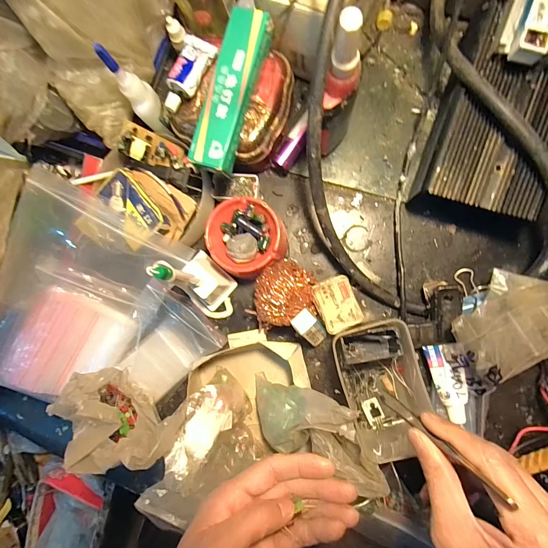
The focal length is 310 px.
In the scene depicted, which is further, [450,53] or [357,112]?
[357,112]

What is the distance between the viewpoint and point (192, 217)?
1.121ft

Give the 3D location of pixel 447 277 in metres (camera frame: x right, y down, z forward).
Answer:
(0.187, 0.003, 0.330)

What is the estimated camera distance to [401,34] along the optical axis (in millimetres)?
340

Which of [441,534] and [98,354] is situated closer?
[441,534]

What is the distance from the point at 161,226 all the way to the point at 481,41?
347 mm

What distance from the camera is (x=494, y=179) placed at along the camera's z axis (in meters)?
0.28

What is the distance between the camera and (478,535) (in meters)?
0.19

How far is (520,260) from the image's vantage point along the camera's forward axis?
0.32 metres

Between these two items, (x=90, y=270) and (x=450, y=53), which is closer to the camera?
(x=450, y=53)

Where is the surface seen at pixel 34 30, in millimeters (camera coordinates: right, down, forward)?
(-197, -201, 252)

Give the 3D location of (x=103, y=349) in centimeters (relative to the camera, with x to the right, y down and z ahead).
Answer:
(-19.2, 8.5, 34.4)

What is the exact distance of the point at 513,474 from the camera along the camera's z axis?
0.18 metres

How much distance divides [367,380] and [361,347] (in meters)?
0.04

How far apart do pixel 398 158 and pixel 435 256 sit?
4.55 inches

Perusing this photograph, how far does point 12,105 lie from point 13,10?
78 mm

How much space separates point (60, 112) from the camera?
318 millimetres

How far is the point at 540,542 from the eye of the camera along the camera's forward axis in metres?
0.16

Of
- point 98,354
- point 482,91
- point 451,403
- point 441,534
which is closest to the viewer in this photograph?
point 441,534

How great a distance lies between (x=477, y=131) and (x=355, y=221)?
134 mm

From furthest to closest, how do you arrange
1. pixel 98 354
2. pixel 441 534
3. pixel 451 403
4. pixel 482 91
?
pixel 98 354, pixel 451 403, pixel 482 91, pixel 441 534

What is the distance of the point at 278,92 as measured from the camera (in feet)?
0.99

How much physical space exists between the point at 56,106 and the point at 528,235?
1.661 ft
